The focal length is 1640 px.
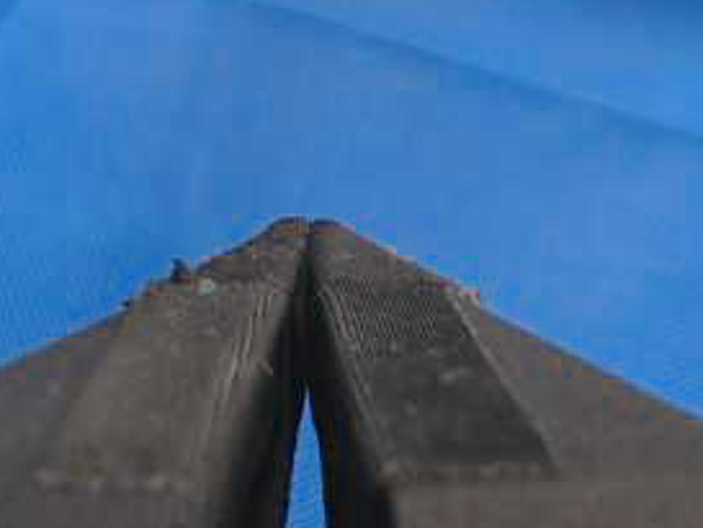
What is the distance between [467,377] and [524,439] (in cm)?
1.2

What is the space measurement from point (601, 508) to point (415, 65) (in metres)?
0.231

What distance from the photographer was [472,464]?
82 mm

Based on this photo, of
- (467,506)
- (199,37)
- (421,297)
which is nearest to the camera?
(467,506)

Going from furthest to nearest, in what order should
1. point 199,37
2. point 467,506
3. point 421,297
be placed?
point 199,37
point 421,297
point 467,506

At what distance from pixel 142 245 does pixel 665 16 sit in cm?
11.3

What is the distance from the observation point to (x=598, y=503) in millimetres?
75

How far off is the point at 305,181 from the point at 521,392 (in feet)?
0.624

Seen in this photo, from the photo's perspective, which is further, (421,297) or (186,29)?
(186,29)

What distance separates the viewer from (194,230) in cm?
27.3

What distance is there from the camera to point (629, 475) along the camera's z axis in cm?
8.0

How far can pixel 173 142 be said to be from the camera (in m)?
0.285

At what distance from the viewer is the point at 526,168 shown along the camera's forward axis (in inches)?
11.35

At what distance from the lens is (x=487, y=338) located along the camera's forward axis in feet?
0.350

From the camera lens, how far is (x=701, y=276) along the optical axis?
10.90 inches

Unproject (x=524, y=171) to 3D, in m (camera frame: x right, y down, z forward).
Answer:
(0.030, -0.016, 0.288)

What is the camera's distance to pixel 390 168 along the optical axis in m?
0.285

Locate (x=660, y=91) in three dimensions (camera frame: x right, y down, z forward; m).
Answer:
(0.057, -0.032, 0.302)

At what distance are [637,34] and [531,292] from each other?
66mm

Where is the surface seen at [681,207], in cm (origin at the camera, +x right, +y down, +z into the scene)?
(5.7, -1.0, 28.6)

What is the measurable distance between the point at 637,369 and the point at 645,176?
0.041 meters

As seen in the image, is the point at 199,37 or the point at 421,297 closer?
the point at 421,297
